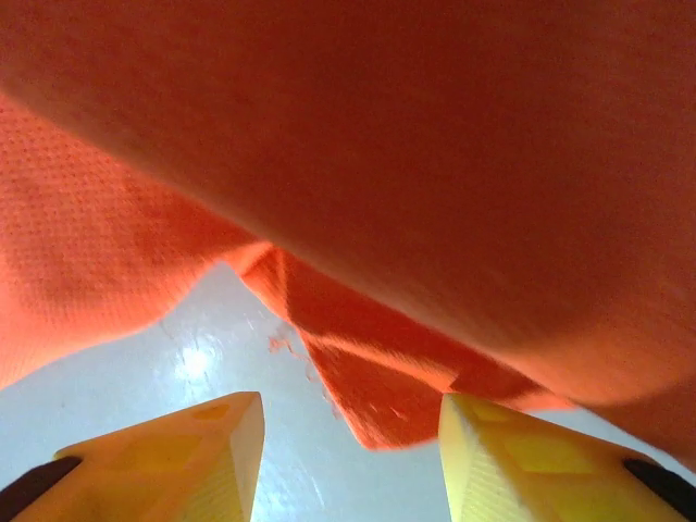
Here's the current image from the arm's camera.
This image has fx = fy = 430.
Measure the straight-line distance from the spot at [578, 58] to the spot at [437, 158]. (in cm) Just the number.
2.6
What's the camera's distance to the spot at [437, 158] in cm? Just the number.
7.2
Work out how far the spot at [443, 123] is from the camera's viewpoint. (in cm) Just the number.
7.1
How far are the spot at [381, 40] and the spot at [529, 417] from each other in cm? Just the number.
7.1
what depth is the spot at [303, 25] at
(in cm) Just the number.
6.7
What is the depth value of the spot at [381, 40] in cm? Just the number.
6.8
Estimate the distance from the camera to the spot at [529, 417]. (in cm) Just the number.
7.8
